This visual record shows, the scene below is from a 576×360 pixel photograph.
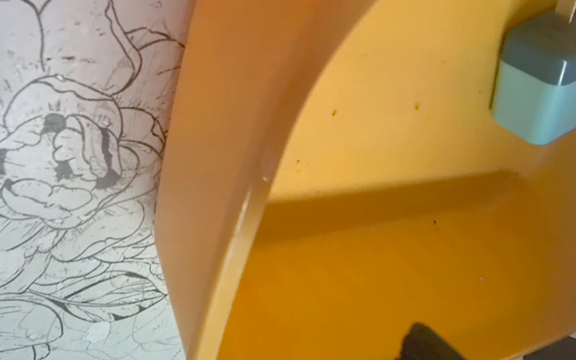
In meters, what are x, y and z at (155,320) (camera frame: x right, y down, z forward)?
(-0.059, 0.056, 0.203)

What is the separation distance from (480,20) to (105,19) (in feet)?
0.473

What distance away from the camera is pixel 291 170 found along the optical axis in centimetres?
18.6

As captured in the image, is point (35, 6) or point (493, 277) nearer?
point (35, 6)

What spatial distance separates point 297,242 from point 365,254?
3.6 centimetres

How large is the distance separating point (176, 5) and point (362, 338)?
0.147 meters

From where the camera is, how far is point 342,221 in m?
0.225

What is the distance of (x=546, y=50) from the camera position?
0.193m

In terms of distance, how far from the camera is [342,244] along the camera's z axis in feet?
0.744

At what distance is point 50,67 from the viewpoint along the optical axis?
0.112 metres

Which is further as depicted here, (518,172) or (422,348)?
(518,172)

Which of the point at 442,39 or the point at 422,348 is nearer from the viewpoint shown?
the point at 422,348

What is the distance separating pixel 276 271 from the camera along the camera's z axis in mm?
203

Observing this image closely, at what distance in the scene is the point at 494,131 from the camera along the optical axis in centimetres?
24.5

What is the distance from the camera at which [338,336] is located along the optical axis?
0.201 metres

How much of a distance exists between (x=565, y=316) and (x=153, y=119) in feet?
0.749

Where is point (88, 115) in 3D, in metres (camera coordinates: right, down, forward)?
(-0.060, -0.018, 0.128)

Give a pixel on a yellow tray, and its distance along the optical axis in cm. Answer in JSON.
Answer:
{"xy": [358, 256], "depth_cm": 22.8}
